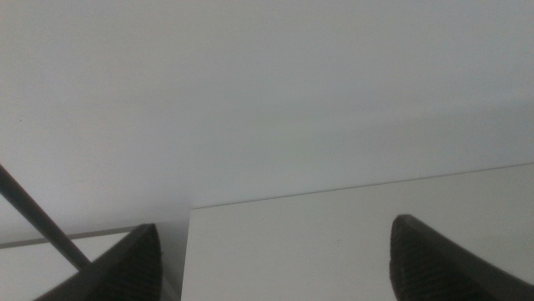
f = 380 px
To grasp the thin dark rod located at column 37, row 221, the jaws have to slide left.
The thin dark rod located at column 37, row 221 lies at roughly 18 inches from the camera.
